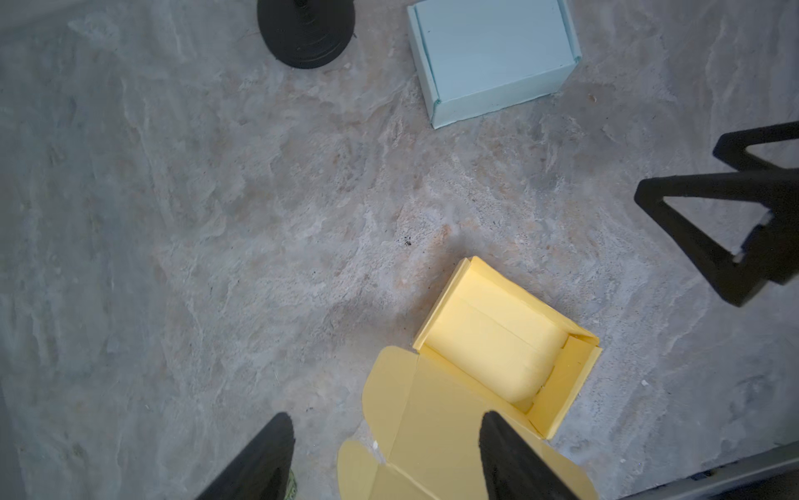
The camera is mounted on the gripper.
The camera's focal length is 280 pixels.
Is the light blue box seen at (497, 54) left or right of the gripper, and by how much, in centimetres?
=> About 12.0 centimetres right, I think.
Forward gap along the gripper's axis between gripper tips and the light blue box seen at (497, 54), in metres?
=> 0.285 metres or so.
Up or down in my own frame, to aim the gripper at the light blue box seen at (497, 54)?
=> It's up.
